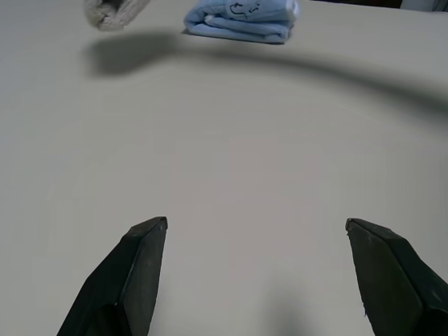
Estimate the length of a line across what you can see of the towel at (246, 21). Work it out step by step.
Actual size ≈ 17.2 cm
Opposite edges: (184, 21), (294, 21)
Size in pixels = 294 - 184 = 110 px
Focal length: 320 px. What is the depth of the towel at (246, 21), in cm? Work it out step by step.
Depth = focal length · actual size / size in pixels = 320 · 17.2 / 110 = 50.0 cm
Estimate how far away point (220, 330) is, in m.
0.172
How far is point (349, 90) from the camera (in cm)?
37.9
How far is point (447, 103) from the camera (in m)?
0.365
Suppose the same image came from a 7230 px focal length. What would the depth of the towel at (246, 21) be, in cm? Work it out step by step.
Depth = focal length · actual size / size in pixels = 7230 · 17.2 / 110 = 1130.5 cm
